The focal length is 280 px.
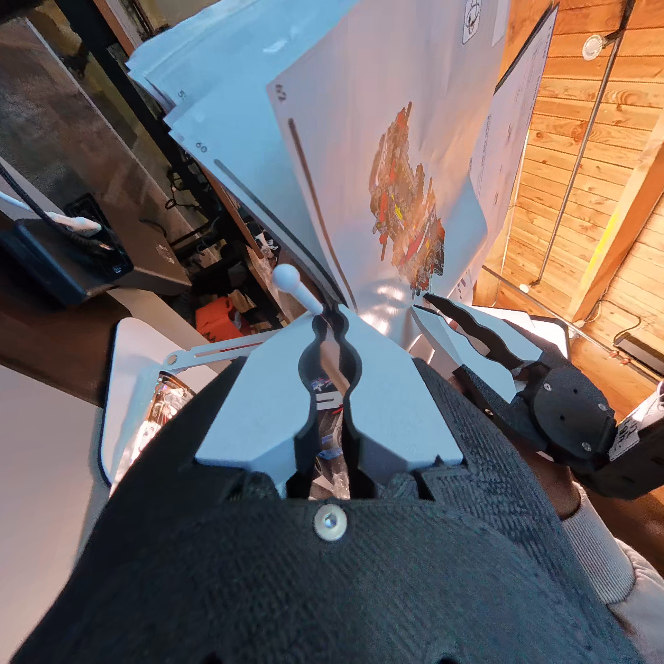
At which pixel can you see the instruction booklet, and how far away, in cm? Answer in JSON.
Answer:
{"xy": [359, 172], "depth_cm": 12.5}

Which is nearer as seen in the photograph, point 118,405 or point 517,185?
point 118,405

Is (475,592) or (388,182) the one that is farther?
(388,182)

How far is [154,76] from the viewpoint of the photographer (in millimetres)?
101

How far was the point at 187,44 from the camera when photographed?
10.4 centimetres

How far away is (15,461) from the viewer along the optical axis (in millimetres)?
131

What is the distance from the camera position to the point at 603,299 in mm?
2804

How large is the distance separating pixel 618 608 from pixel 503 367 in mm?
205

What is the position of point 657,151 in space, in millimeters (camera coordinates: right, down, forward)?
(2008, -1115, 1720)

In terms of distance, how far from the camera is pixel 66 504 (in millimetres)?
141

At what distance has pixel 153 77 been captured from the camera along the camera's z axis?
10.1 cm

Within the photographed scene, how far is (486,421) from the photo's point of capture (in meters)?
0.074

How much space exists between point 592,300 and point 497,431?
12.374 ft

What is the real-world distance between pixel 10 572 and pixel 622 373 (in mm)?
4243

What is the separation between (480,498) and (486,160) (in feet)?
1.094

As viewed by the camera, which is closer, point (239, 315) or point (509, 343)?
point (509, 343)

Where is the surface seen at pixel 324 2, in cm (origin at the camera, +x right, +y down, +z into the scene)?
(-0.3, -12.9, 10.9)

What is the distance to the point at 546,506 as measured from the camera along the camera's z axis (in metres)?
0.056
